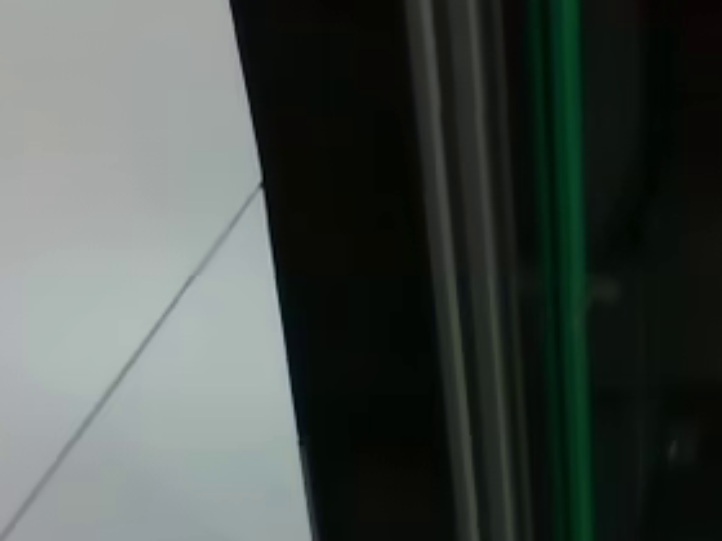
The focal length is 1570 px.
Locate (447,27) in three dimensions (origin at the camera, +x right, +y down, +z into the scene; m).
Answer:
(0.140, -0.395, 2.610)

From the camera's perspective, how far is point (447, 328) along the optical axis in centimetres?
281.9

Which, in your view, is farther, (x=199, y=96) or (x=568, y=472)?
(x=568, y=472)

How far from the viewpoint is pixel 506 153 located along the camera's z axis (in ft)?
8.943

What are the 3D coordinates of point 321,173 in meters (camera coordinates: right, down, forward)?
(-0.072, -0.173, 2.838)

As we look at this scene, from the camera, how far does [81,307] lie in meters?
0.793

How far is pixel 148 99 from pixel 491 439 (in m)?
2.104

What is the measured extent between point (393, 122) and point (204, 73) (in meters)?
1.841

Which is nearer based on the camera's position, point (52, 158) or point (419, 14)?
point (52, 158)

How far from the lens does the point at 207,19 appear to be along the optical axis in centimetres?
89.3

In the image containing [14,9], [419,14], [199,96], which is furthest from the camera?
[419,14]

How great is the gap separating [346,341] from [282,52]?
0.571 meters

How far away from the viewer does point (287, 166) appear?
2.856m

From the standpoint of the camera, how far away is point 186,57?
0.875 meters

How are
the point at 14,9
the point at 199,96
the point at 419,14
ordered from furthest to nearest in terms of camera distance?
the point at 419,14
the point at 199,96
the point at 14,9

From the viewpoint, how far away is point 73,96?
30.04 inches

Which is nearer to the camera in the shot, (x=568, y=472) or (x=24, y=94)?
(x=24, y=94)

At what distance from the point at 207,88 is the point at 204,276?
0.110m

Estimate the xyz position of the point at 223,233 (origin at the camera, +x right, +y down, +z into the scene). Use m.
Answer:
(-0.083, -0.022, 0.948)

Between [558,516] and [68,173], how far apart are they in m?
2.293

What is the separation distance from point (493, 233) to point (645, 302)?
0.349m

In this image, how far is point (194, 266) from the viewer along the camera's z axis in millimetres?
917

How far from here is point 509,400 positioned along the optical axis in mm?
2853
